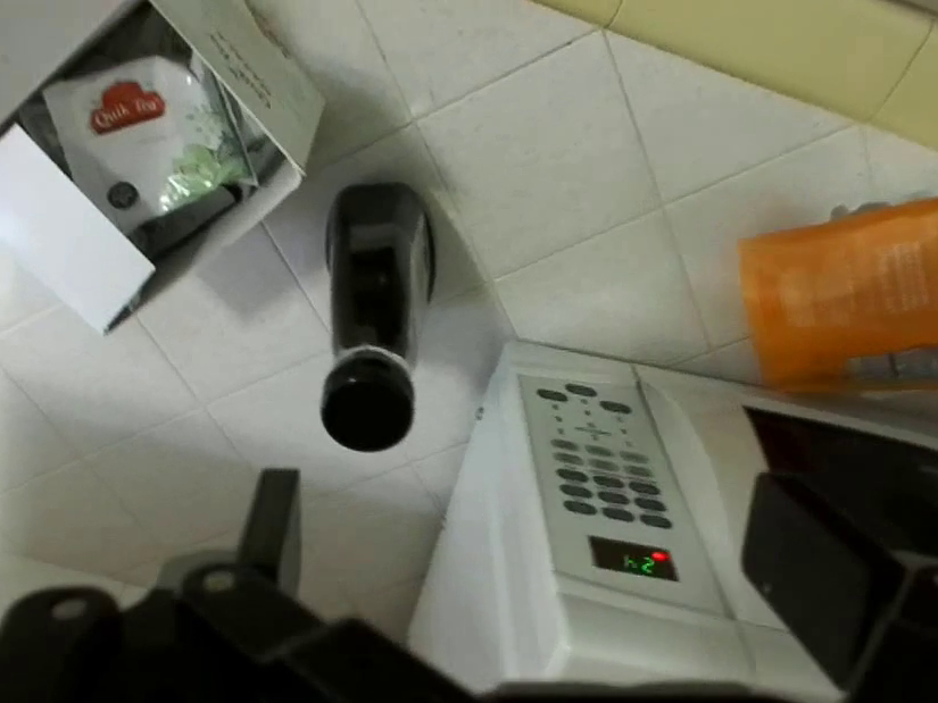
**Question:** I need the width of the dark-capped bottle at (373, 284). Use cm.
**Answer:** 4.5 centimeters

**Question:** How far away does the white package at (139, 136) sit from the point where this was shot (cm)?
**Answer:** 38.8 centimeters

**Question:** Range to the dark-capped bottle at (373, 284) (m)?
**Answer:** 0.407 meters

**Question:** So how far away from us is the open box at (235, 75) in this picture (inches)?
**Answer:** 13.9 inches

